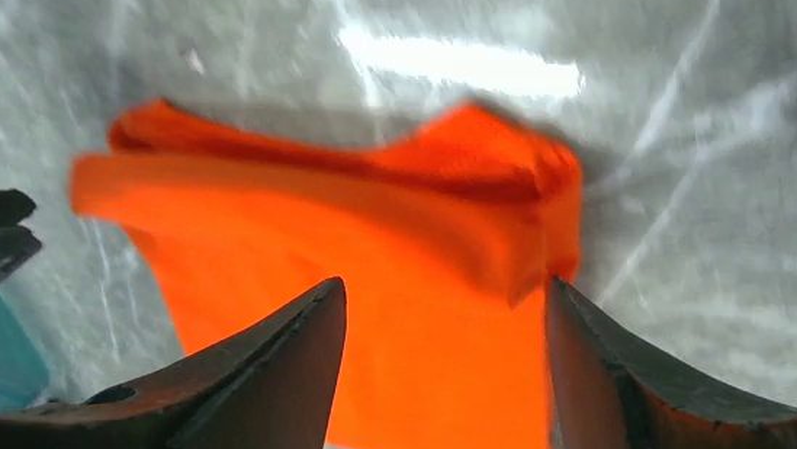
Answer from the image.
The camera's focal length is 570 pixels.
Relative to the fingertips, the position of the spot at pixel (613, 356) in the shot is lower.
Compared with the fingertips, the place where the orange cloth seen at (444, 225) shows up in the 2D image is higher.
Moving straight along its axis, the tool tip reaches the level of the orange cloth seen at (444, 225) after 4 cm.
